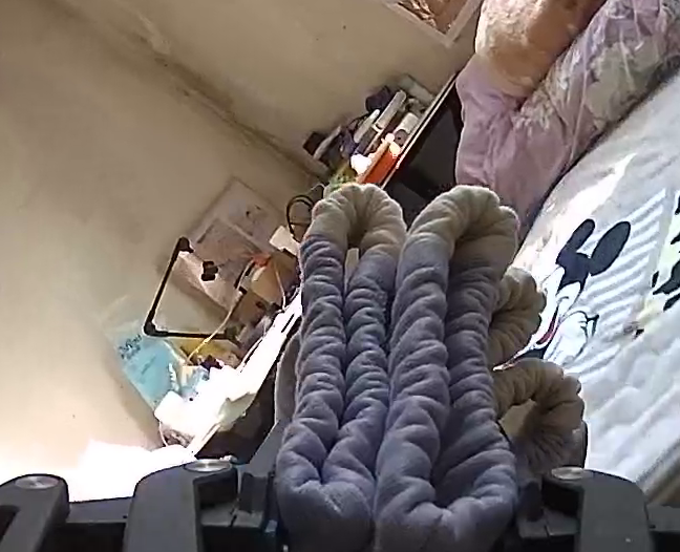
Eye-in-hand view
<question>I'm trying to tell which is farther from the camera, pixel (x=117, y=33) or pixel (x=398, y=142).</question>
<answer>pixel (x=117, y=33)</answer>
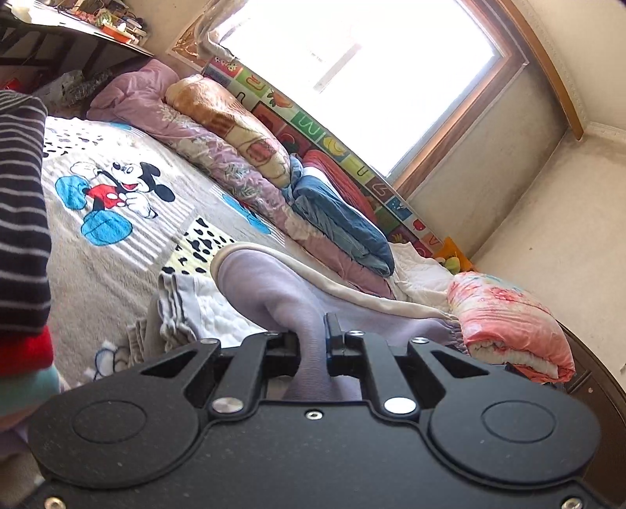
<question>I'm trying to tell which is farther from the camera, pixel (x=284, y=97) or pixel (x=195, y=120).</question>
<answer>pixel (x=284, y=97)</answer>
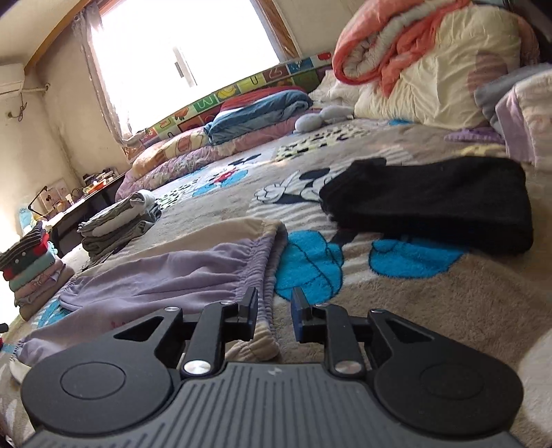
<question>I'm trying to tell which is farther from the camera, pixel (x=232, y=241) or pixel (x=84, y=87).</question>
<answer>pixel (x=84, y=87)</answer>
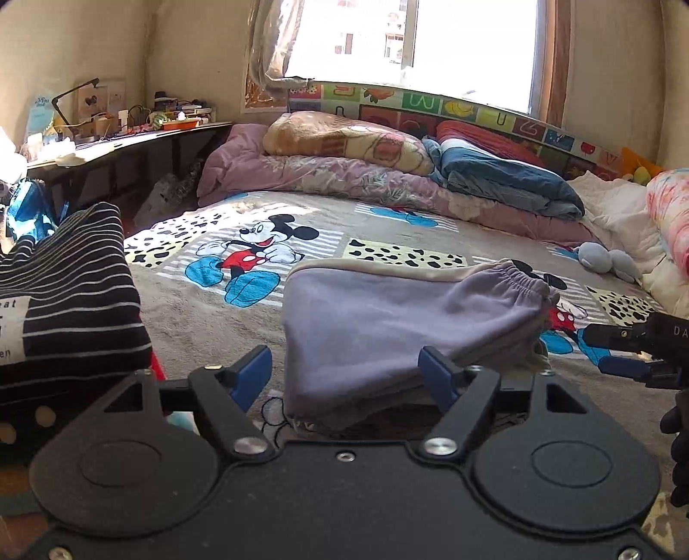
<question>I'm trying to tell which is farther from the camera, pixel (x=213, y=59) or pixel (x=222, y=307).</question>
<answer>pixel (x=213, y=59)</answer>
